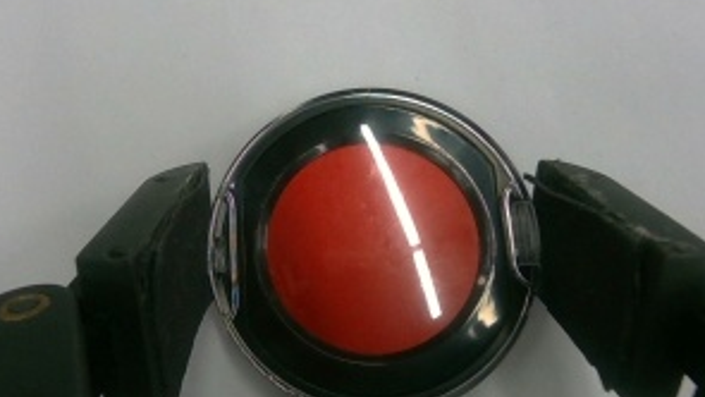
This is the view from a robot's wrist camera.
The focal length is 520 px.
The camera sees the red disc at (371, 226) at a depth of 8.4 centimeters.
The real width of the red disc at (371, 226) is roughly 3.4 centimeters.
